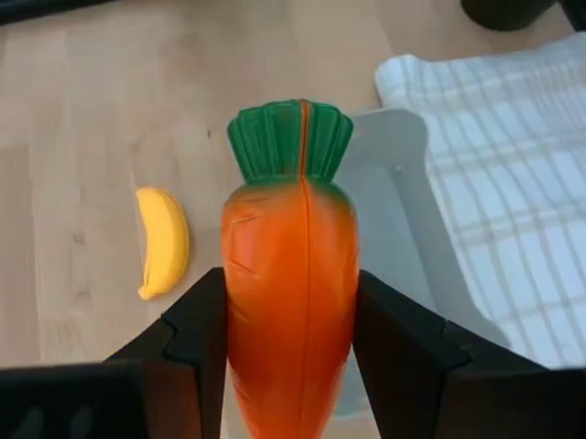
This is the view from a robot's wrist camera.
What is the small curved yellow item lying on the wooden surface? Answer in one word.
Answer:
Banana
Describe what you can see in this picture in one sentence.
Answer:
A gripper holds a toy carrot above a wooden surface with a toy banana, a grey tray and a striped cloth on it.
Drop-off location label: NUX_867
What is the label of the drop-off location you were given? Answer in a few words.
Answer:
NUX_867
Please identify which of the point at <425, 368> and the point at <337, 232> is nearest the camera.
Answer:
The point at <425, 368> is in front.
